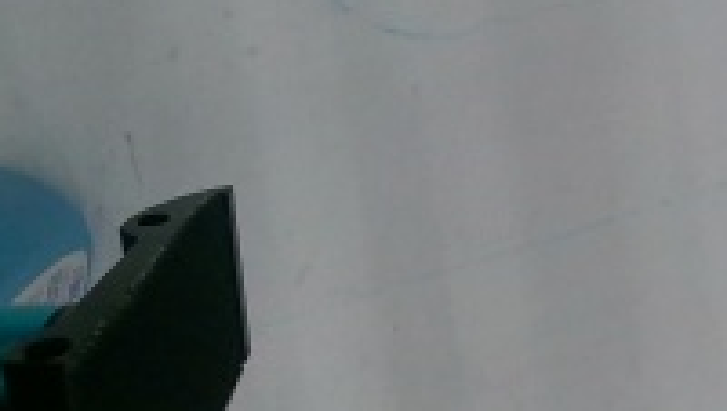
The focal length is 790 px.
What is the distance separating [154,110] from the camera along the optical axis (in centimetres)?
23.6

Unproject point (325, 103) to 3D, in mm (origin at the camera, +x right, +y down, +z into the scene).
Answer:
(-11, -31, 241)

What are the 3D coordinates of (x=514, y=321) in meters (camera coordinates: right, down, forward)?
(0.050, 0.038, 0.257)

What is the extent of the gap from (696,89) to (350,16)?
0.118 m

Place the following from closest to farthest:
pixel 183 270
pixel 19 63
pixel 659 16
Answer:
pixel 183 270 → pixel 19 63 → pixel 659 16

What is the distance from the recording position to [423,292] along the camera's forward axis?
0.252 metres

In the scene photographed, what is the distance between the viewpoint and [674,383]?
267mm

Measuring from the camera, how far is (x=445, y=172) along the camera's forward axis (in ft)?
0.814

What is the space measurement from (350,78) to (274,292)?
0.069 m

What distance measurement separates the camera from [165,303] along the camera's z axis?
86 millimetres

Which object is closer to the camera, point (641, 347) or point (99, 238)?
point (99, 238)

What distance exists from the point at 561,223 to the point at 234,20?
0.120 m

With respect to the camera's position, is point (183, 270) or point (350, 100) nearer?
point (183, 270)

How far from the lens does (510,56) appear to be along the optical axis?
24.6 centimetres

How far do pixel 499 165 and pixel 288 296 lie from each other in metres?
0.077

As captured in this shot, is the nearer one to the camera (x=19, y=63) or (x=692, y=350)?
(x=19, y=63)

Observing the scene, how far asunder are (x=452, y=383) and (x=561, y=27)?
0.395 feet

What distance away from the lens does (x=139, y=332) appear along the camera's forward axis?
0.080 m

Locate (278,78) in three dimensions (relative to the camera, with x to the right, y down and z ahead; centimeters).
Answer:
(-2.4, -3.8, 23.8)

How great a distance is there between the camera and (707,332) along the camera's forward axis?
0.266 metres

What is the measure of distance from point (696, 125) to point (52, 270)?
0.200m

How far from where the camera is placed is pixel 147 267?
0.084 meters

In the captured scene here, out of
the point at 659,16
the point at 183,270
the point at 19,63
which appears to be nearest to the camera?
the point at 183,270
